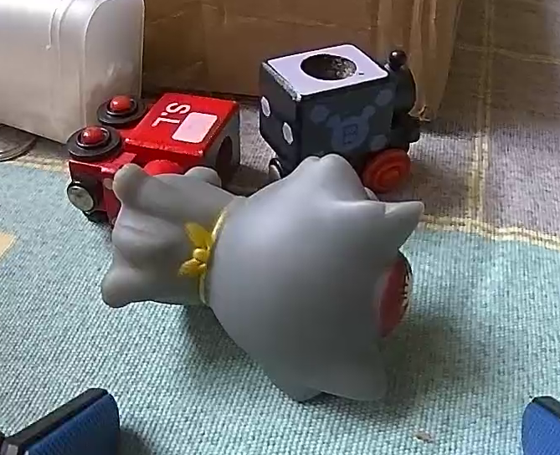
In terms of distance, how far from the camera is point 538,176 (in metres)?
0.23

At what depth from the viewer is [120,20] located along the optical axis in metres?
0.22

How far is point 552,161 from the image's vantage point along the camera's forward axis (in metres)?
0.23

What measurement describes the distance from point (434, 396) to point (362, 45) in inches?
5.37

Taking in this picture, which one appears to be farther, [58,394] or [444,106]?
[444,106]

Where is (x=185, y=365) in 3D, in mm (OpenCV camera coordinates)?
(-26, 37, 166)

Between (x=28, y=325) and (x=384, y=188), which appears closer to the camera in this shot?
(x=28, y=325)

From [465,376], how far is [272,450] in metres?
0.06

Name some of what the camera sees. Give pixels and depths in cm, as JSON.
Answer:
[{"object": "gray cat toy", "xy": [277, 258], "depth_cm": 13.8}]

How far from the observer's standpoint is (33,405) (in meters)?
0.16

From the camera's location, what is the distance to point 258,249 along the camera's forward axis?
14.0 centimetres

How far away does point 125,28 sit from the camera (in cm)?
22.5

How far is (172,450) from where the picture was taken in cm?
14.6

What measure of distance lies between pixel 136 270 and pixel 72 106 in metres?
0.10

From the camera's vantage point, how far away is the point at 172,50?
257 mm

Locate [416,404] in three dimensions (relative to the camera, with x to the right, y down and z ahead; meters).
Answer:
(0.035, 0.046, 0.154)

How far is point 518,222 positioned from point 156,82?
0.16 m

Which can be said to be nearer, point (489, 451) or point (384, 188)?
point (489, 451)
